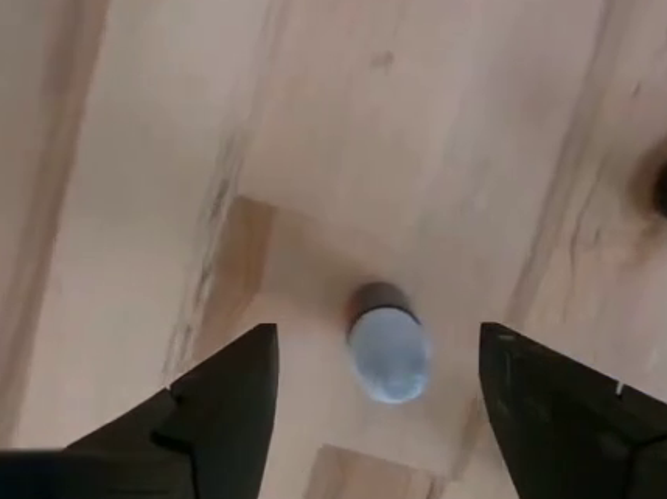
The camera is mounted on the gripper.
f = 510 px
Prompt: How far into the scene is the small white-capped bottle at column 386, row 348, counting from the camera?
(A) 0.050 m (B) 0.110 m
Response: B

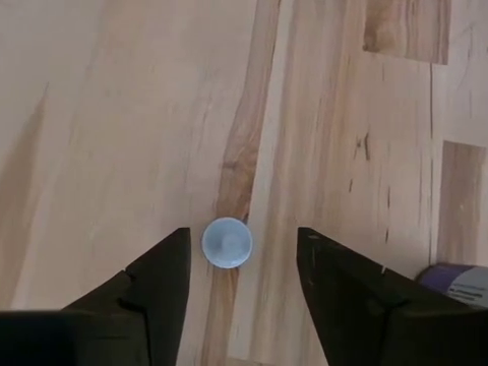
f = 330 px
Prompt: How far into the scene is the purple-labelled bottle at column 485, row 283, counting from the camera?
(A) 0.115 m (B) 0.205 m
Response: A

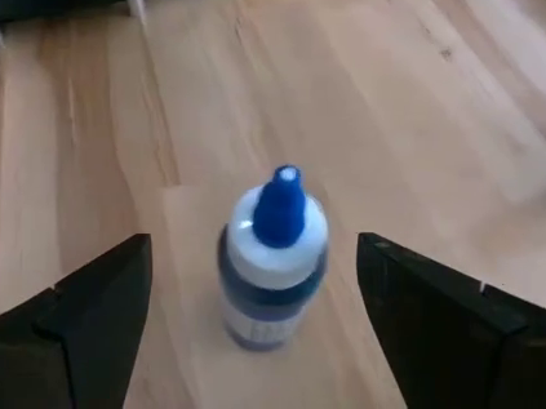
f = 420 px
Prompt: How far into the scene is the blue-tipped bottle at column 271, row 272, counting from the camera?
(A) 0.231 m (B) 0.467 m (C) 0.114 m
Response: C

